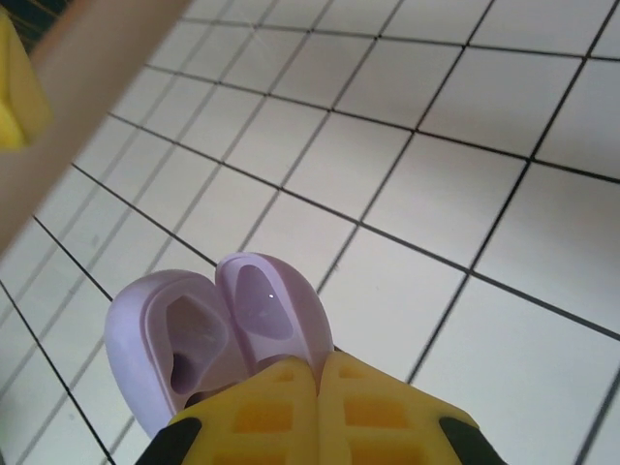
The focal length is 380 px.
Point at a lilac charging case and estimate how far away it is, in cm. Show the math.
Position in the image: (188, 336)
Edges: (111, 369), (317, 298)
Size in the image = √((317 − 111)² + (369 − 298)²) = 218 px
Physical size ≈ 4.9 cm
Depth = focal length × physical size ÷ size in the image = 380 × 4.9 ÷ 218 = 8.5 cm
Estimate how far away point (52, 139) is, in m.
0.622
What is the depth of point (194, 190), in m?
0.450
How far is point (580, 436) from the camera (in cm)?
21.6
